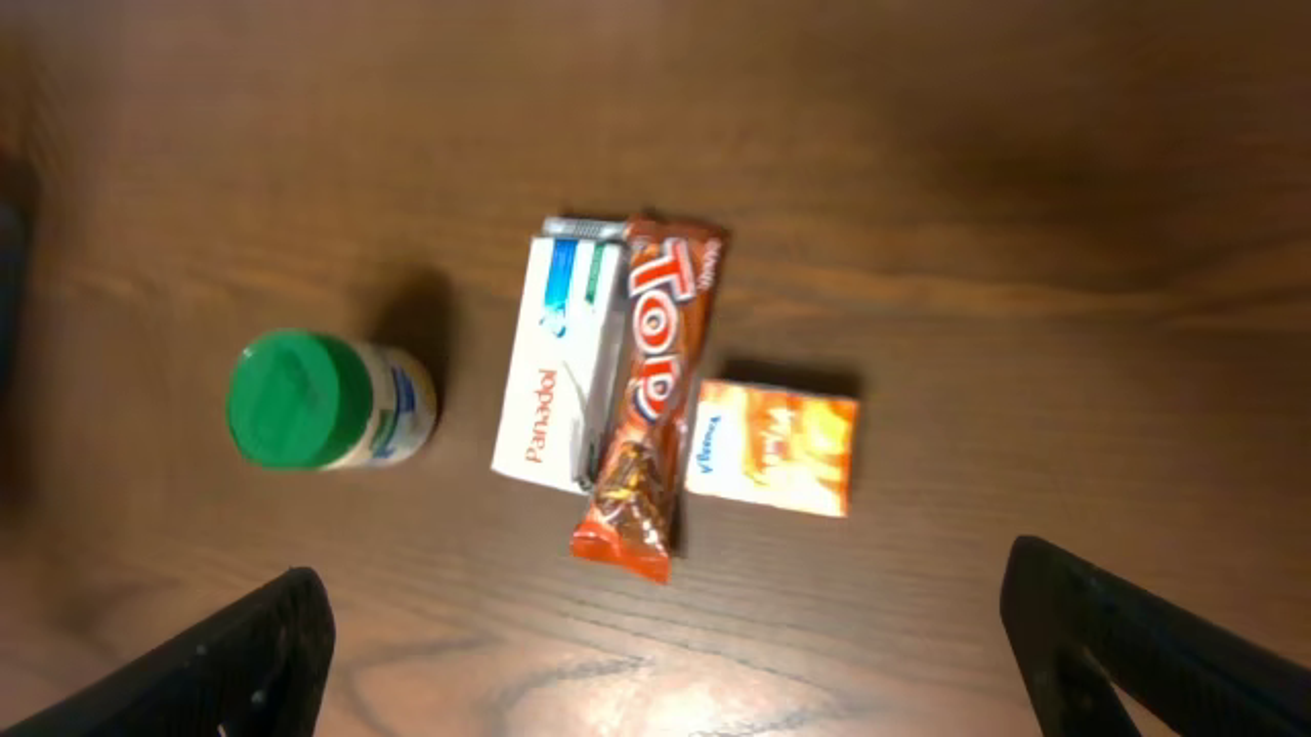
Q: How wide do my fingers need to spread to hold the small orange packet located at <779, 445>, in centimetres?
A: ~7.1 centimetres
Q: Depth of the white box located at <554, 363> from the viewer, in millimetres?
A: ~334 millimetres
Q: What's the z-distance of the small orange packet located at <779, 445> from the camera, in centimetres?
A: ~30.2 centimetres
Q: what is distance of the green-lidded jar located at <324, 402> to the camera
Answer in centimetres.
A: ~30.5 centimetres
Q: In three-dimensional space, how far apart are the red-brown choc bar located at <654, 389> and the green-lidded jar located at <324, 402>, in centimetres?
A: ~15.3 centimetres
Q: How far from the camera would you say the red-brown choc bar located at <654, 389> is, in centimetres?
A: ~32.1 centimetres
